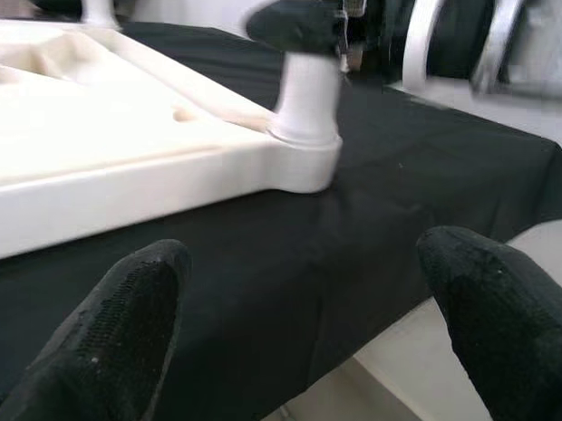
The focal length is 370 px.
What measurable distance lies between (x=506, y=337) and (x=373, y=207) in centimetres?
21.7

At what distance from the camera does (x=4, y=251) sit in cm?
17.0

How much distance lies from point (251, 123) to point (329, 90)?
9.1 centimetres

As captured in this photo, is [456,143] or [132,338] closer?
[132,338]

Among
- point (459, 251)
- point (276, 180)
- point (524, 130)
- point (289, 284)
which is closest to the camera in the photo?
point (459, 251)

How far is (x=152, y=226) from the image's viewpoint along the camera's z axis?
0.692 feet

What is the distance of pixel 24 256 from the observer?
17.7 cm

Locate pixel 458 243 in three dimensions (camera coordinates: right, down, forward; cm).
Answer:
(4.1, 0.8, 8.5)

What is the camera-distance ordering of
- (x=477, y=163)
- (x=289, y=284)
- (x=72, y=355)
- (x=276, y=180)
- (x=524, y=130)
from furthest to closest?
(x=524, y=130) > (x=477, y=163) > (x=276, y=180) > (x=289, y=284) > (x=72, y=355)

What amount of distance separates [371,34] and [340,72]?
3.1 cm

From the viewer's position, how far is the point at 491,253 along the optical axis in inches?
2.95

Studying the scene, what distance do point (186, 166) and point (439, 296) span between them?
16.0 centimetres

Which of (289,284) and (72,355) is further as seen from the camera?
(289,284)

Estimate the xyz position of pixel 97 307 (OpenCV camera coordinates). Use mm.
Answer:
(-33, 17, 66)

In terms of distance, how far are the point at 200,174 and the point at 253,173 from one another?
4.0cm

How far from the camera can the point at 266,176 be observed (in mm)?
257

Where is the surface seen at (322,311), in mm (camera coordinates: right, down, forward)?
(26, 63, 228)

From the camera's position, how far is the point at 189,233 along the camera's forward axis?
0.212 meters

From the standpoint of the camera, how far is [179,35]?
0.752 metres

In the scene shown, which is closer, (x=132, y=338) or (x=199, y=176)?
(x=132, y=338)

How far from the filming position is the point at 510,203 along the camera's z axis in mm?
432

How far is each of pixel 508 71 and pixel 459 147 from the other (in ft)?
0.949

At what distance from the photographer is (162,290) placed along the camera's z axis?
80 mm
